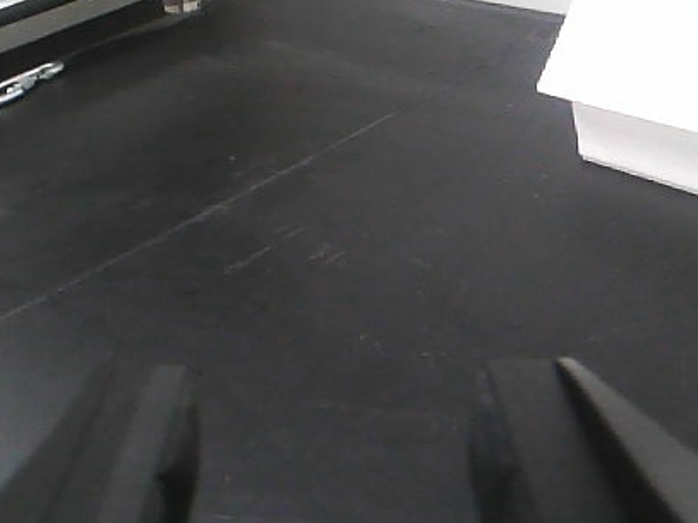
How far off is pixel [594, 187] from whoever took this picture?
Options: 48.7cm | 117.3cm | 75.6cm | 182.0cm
48.7cm
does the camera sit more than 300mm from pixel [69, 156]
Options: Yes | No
Yes
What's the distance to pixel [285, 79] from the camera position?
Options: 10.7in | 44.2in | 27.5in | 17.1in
27.5in
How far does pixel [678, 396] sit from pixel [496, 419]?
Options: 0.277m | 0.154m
0.277m
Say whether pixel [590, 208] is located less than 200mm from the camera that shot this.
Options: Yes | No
No
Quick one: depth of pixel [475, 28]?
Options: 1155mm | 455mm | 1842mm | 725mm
725mm
